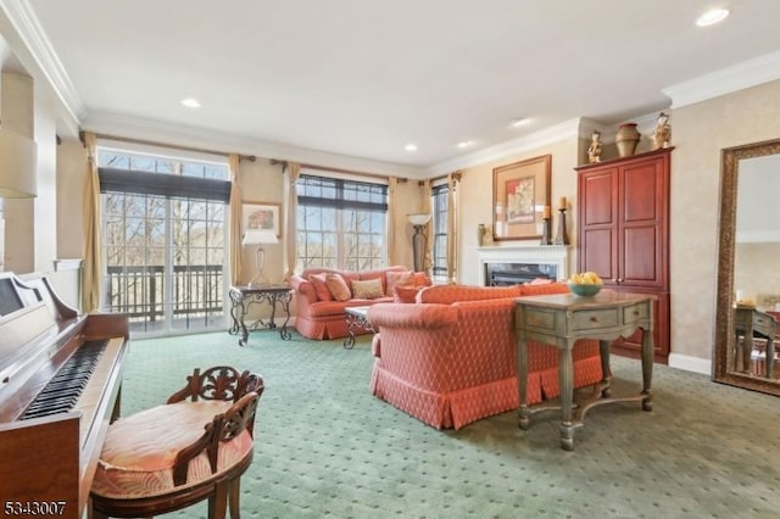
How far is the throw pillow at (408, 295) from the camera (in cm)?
277.3
